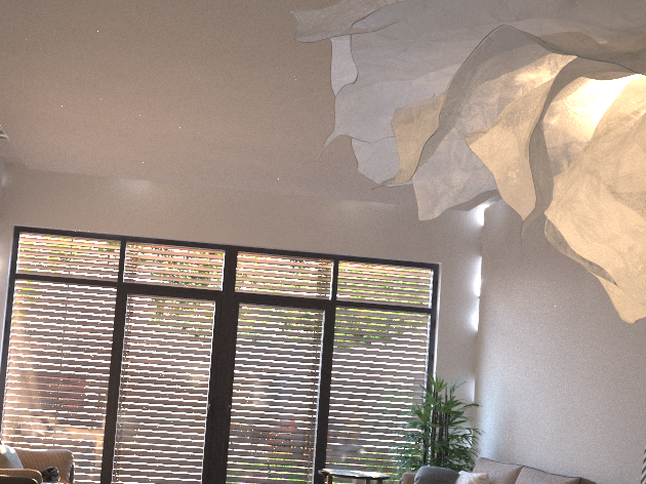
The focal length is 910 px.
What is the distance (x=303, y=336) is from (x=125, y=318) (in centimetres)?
190

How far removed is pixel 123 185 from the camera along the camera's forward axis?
31.2 ft

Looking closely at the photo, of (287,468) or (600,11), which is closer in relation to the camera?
(600,11)

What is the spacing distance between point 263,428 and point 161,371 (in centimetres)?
123

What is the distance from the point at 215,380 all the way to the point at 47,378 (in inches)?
68.8

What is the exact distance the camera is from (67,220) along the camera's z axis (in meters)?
9.34

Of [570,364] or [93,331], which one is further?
[93,331]

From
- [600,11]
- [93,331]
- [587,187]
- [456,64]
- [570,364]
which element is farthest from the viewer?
[93,331]

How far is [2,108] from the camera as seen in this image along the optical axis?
23.3ft

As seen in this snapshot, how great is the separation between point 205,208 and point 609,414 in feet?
15.4

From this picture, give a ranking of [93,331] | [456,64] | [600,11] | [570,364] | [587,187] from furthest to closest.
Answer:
[93,331] > [570,364] > [456,64] > [587,187] > [600,11]

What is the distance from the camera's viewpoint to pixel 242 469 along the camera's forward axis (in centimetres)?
940

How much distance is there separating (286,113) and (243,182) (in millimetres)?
2288

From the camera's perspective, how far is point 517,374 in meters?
8.65

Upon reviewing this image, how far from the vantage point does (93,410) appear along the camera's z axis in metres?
9.24

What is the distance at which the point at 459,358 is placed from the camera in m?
9.82

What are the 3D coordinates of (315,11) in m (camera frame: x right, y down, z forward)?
(-0.01, -0.29, 1.18)

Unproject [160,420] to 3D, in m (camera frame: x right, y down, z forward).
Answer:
(-1.70, 1.87, 9.33)

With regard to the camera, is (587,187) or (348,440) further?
(348,440)

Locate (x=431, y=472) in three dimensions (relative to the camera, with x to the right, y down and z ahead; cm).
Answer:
(97, 206, 806)

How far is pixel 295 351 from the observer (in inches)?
382

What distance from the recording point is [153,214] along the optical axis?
31.2 feet

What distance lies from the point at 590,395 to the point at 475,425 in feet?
8.66
